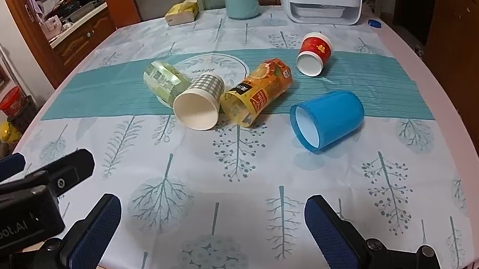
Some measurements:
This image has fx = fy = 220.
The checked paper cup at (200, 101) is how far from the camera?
I'd say 34.3 centimeters.
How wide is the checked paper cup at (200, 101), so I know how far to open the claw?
Close to 7.0 centimeters.
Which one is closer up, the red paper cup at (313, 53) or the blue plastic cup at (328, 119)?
The blue plastic cup is the nearer one.
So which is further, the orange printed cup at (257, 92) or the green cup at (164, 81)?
the green cup
